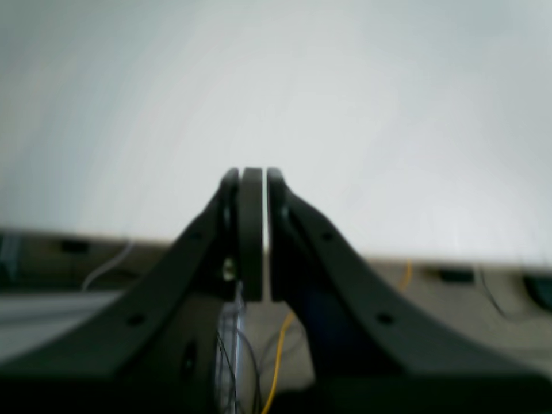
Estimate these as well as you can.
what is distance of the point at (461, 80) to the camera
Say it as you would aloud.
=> twenty-four centimetres
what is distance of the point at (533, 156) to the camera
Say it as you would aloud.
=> twenty-two centimetres
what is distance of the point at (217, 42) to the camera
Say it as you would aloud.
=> twenty-six centimetres
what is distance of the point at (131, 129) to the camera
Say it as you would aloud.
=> twenty-four centimetres
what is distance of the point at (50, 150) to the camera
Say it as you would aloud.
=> twenty-four centimetres
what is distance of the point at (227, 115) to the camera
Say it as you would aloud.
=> twenty-four centimetres
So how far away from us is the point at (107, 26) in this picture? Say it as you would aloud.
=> twenty-seven centimetres
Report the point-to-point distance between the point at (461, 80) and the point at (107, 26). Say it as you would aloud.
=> twenty-nine centimetres
